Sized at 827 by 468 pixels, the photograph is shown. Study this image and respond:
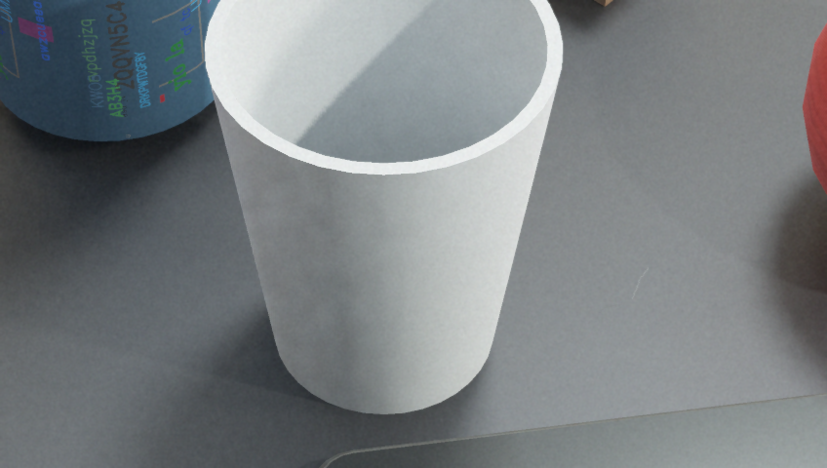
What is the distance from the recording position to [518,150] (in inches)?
17.42

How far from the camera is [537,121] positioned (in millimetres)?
443

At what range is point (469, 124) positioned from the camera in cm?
49.7

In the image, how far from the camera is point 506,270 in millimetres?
485

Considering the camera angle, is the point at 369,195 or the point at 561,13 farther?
the point at 561,13

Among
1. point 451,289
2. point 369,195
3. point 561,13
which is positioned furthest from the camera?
point 561,13

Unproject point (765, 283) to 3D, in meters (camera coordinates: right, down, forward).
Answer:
(0.081, 0.011, 0.528)

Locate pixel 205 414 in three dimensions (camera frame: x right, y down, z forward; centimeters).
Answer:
(-4.6, 4.0, 50.1)

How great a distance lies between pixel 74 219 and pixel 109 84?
33mm

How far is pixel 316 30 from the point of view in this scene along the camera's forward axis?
0.485 meters

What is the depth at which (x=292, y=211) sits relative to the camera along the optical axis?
447 millimetres

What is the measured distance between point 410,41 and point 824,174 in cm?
9.8

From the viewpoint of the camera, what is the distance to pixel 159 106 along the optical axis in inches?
21.43

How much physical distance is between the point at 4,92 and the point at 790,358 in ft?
0.650

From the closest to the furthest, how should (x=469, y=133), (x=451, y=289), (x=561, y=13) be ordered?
(x=451, y=289)
(x=469, y=133)
(x=561, y=13)

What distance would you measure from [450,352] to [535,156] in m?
0.054

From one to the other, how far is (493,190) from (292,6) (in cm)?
6.5

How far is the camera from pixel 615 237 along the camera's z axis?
537 millimetres

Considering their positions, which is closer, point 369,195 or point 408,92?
point 369,195

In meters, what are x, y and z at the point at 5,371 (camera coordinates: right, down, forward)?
(-0.091, 0.031, 0.508)

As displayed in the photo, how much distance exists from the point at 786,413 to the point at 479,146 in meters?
0.105

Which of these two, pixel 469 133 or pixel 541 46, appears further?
pixel 469 133

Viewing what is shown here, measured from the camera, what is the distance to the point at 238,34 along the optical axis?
0.465 meters
